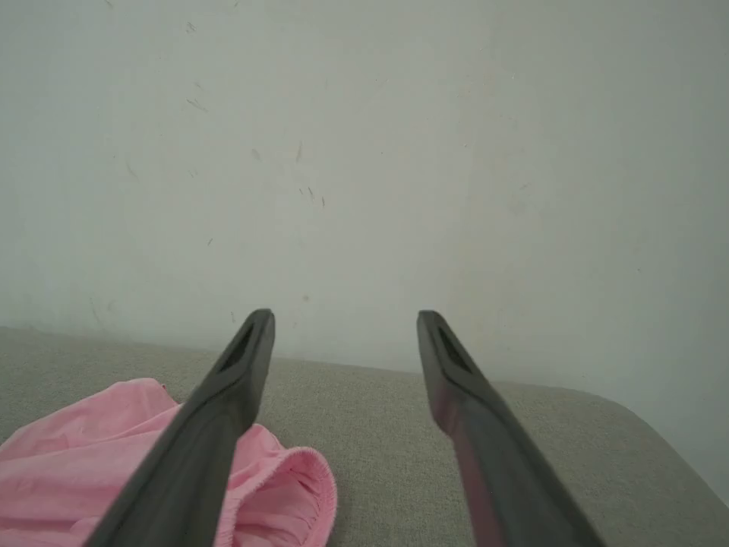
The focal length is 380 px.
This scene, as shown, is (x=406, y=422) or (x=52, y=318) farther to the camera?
(x=52, y=318)

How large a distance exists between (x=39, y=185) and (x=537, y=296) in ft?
2.604

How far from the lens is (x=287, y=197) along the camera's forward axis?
1.747 ft

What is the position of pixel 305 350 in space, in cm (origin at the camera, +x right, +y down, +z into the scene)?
(-10.0, 12.8, 61.7)

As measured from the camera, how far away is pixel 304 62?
0.472 m

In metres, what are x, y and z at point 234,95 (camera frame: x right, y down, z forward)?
(-0.178, -0.242, 0.494)

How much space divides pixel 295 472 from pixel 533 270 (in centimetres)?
41.5

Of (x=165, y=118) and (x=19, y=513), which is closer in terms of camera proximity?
(x=19, y=513)

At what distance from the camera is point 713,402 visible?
0.573m

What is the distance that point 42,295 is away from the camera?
637 mm

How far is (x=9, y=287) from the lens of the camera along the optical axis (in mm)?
638

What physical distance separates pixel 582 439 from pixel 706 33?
0.474 metres

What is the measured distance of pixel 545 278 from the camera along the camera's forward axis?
533 millimetres

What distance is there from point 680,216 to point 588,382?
0.875ft

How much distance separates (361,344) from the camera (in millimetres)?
602

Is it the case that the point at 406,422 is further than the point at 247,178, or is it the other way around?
the point at 247,178

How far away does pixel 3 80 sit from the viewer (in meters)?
0.515
